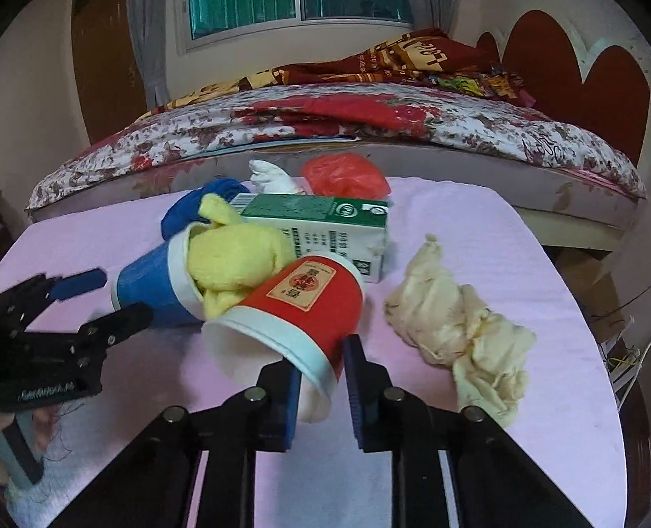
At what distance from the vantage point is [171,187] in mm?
436

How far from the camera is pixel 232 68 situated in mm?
1375

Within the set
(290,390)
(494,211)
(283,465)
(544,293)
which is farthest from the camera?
(494,211)

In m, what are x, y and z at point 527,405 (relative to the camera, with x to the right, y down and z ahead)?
(0.130, 0.088, 0.116)

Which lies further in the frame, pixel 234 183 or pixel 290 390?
pixel 234 183

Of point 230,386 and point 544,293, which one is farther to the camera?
point 544,293

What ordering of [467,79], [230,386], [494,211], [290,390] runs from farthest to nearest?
[467,79] > [494,211] > [230,386] > [290,390]

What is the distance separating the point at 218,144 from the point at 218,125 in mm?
35

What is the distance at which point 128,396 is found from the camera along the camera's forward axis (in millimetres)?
136

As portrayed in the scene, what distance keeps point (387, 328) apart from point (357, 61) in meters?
1.46

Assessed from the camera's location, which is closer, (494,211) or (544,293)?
(544,293)

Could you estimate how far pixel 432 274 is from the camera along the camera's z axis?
0.490ft

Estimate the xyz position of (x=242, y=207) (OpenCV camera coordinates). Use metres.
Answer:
(-0.066, -0.045, 0.204)

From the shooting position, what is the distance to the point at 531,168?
371 mm

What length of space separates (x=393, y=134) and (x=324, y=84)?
0.60 meters

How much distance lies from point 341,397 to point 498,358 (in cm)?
9.1

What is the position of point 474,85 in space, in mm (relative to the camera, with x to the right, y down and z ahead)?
(639, -772, 828)

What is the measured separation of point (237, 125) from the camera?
38.7 cm

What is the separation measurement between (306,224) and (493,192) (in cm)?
28.9

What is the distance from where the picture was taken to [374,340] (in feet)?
0.55

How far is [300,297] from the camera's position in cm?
11.6

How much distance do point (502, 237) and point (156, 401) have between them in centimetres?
34.3

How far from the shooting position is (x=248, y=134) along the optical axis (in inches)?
15.36
